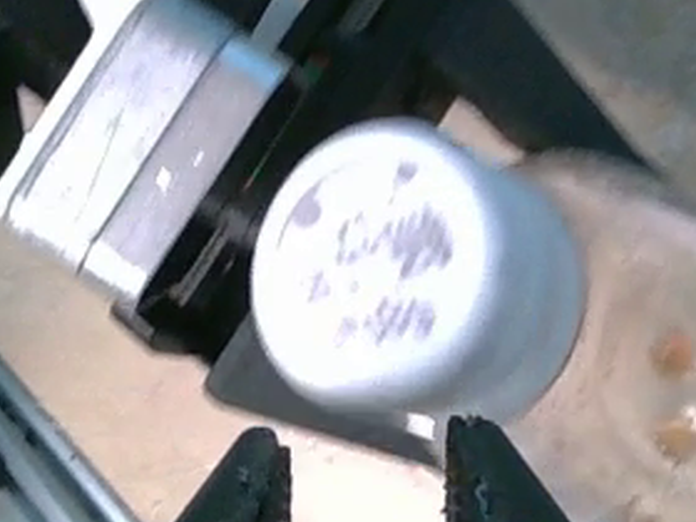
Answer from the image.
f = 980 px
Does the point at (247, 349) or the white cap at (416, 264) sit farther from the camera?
point at (247, 349)
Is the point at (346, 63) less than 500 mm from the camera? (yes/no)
Yes.
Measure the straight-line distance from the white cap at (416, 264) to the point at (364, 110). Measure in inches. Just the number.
4
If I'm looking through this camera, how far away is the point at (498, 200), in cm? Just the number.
9
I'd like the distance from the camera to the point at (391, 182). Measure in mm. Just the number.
96
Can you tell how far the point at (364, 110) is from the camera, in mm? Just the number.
185
